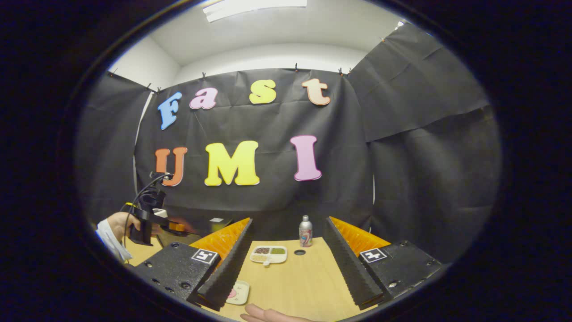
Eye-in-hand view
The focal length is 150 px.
Query: depth of pixel x=312, y=266
Result: 42.5 cm
Query: Find the distance between pixel x=247, y=189 and the camera.
Result: 84.3 cm
Query: In this image, is pixel x=326, y=155 over 200 cm away from the camera? Answer yes or no.
Result: No
Query: Please identify which of pixel x=263, y=67 and pixel x=358, y=206 is nearest the camera.
Result: Pixel x=358, y=206
Query: Can you estimate how far pixel x=247, y=189 is from pixel x=312, y=266?
Result: 60.9 cm
Query: Can you estimate how far pixel x=330, y=128 is from pixel x=326, y=155?
Result: 21.4 cm
Query: Find the depth of pixel x=330, y=128.
Result: 91.3 cm
